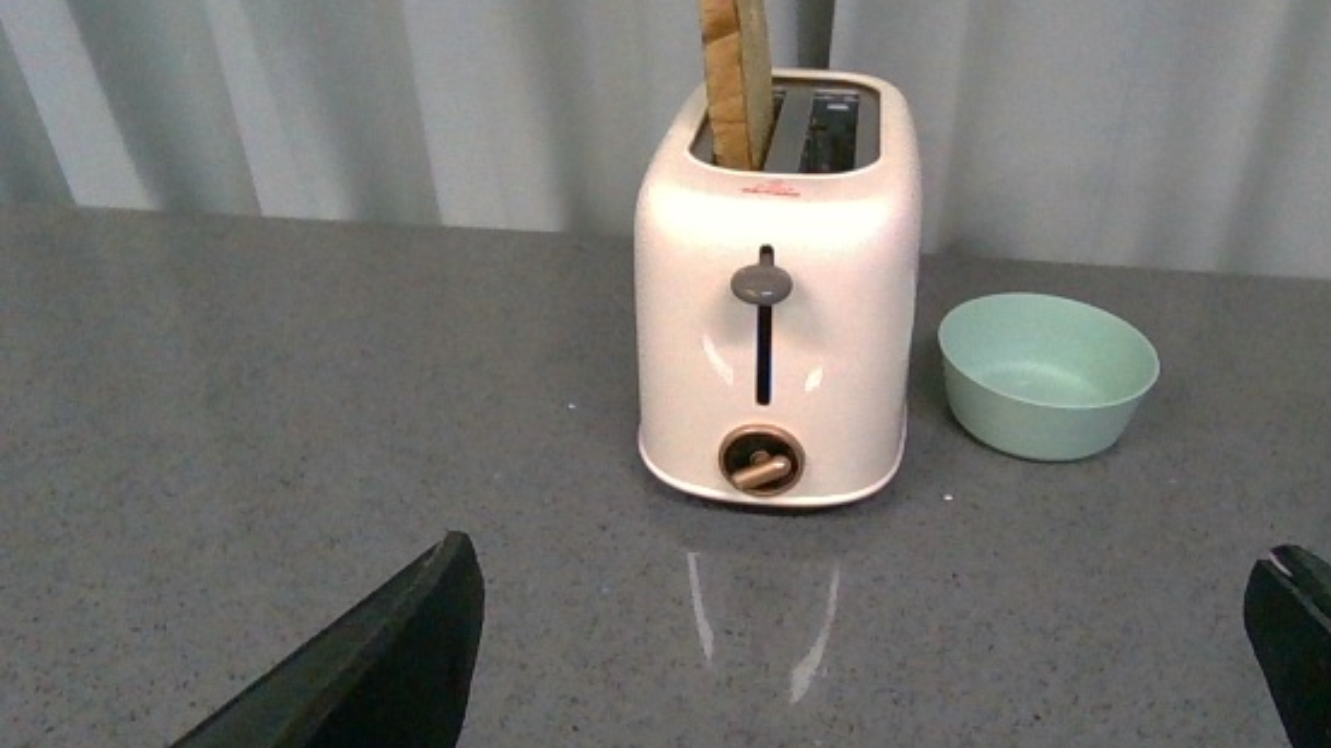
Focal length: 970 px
In the real scene, the bread slice @ (736, 56) and the green bowl @ (1047, 375) are separated by 27.9 cm, point to point.
The span of the green bowl from edge to edge is 11.1 cm.
The toaster measures 12.1 cm across.
Between the green bowl and the toaster, the one that lies farther from the camera is the green bowl.
